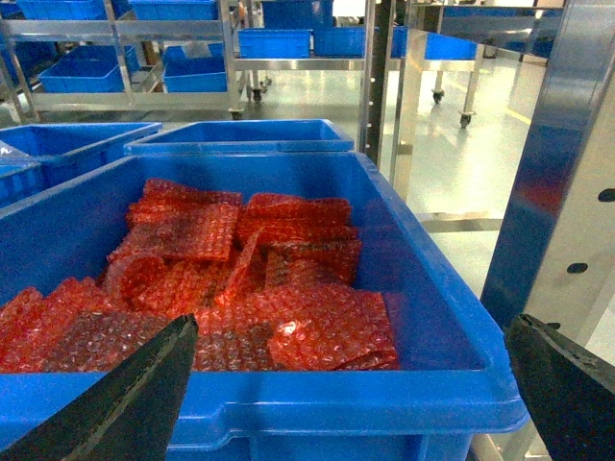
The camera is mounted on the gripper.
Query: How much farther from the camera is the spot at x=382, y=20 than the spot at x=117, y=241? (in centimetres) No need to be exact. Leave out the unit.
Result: 25
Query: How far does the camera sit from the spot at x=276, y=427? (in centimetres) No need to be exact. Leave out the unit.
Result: 13
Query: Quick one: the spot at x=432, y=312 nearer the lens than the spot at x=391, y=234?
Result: yes
